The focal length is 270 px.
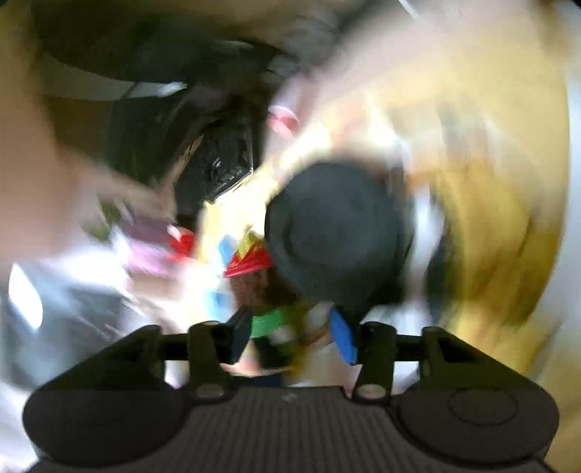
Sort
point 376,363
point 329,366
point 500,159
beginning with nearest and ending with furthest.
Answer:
point 376,363 < point 500,159 < point 329,366

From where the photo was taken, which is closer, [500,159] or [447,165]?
[500,159]

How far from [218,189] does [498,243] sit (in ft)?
1.389

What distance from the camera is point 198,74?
11.53 inches

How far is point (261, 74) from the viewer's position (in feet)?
1.297

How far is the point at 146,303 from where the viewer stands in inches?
24.70

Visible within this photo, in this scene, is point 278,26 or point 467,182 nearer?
point 467,182

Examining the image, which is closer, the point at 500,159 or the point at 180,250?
the point at 500,159

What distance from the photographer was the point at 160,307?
0.672 m

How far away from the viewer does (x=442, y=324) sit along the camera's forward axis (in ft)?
0.457

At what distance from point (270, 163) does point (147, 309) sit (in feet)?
1.613

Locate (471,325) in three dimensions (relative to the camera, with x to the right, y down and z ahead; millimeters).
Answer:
(101, 49, 124)

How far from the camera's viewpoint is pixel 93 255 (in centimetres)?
132.7

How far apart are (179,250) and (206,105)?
309 millimetres

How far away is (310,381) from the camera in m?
0.214

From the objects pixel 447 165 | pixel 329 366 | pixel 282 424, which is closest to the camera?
pixel 282 424

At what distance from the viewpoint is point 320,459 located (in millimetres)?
33

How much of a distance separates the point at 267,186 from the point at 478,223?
0.862 ft

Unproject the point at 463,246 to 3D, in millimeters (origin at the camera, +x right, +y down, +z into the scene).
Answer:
(102, 5, 139)

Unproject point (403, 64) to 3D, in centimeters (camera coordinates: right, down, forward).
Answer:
(10.4, -16.1, 20.5)

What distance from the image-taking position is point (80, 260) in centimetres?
129.3

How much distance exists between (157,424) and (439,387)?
0.196 feet

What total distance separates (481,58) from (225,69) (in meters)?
0.271
